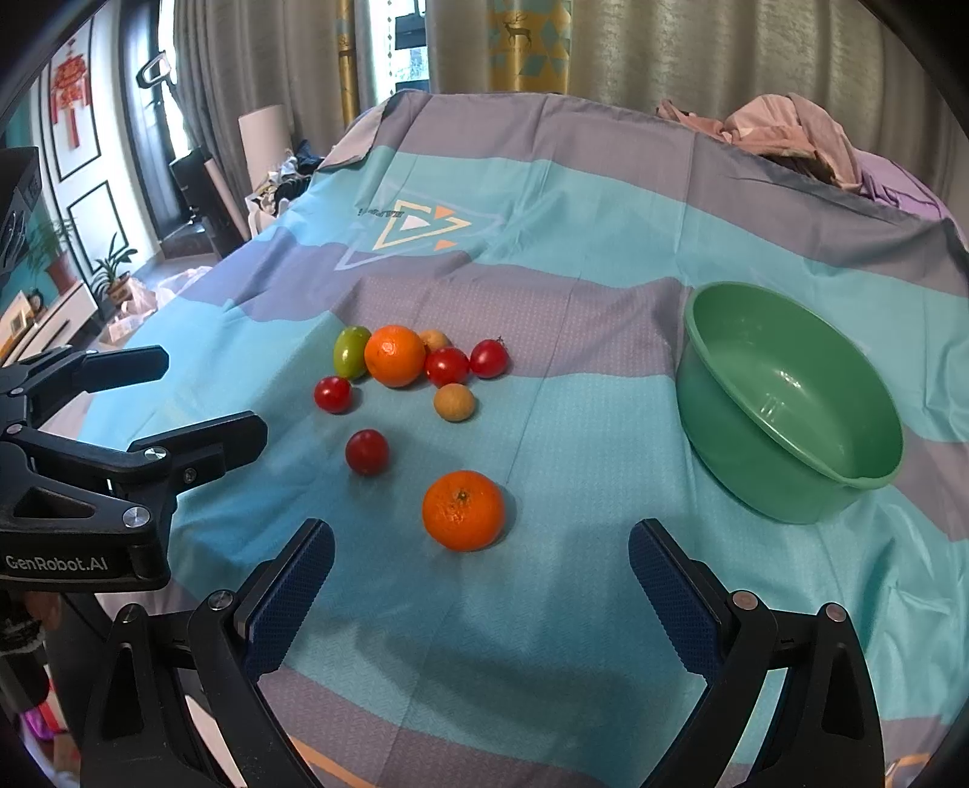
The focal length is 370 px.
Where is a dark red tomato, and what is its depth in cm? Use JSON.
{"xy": [368, 453], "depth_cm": 21.3}
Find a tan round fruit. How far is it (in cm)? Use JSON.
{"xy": [455, 403], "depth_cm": 24.0}
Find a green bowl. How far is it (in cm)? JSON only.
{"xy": [785, 408], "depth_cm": 25.0}
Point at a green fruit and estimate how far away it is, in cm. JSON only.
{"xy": [351, 340], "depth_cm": 26.7}
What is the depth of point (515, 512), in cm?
19.9
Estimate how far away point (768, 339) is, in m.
0.260
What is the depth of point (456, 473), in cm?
18.7
